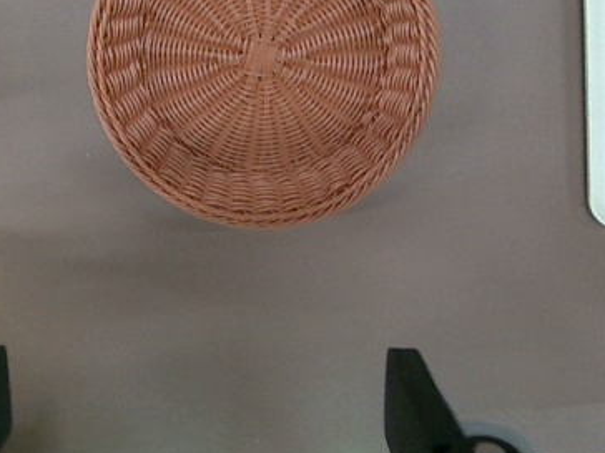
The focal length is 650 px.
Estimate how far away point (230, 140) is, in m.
0.60
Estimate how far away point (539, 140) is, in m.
0.61
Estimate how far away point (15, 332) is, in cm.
66.2
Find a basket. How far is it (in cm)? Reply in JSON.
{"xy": [263, 47], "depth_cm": 57.3}
